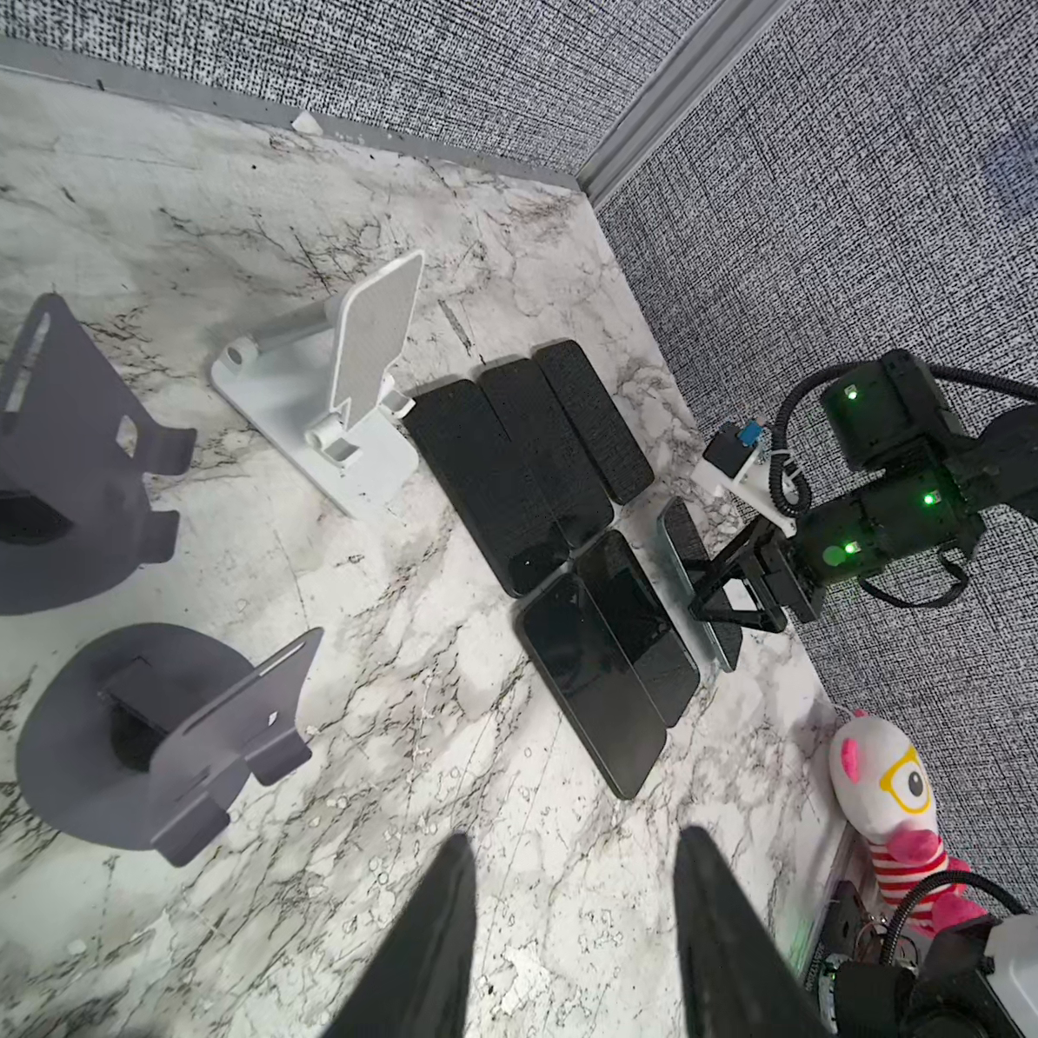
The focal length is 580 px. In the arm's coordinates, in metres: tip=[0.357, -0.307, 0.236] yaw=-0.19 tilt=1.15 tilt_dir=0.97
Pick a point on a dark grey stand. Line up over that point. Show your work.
Dark grey stand: at (169, 757)
Spot straight below the gripper: (201, 885)
Error right in the image ≈ -0.039 m
Error up in the image ≈ 0.029 m
Image right, in the arm's axes = (cos(yaw), sin(yaw)) = (cos(-0.19), sin(-0.19)) = (0.982, -0.189)
Image up, in the arm's axes = (-sin(yaw), cos(yaw)) = (0.189, 0.982)
Move = error right × image right + error up × image up = -0.039 × (0.982, -0.189) + 0.029 × (0.189, 0.982) = (-0.033, 0.036) m
Goal = tip + move = (0.357, -0.307) + (-0.033, 0.036) = (0.324, -0.271) m
Distance to move = √((-0.033)² + 0.036²) = 0.049 m
Lined up before the move (within 0.02 m)? 0.049 ≥ 0.02, so no
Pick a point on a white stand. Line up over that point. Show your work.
White stand: at (302, 376)
Spot straight below the gripper: (201, 885)
Error right in the image ≈ -0.017 m, ignoring height (the point only appears right of the landing spot because of the viewpoint)
Error up in the image ≈ 0.238 m
Image right, in the arm's axes = (cos(yaw), sin(yaw)) = (cos(-0.19), sin(-0.19)) = (0.982, -0.189)
Image up, in the arm's axes = (-sin(yaw), cos(yaw)) = (0.189, 0.982)
Move = error right × image right + error up × image up = -0.017 × (0.982, -0.189) + 0.238 × (0.189, 0.982) = (0.028, 0.237) m
Goal = tip + move = (0.357, -0.307) + (0.028, 0.237) = (0.385, -0.070) m
Distance to move = √(0.028² + 0.237²) = 0.239 m
Lined up before the move (within 0.02 m)? 0.239 ≥ 0.02, so no
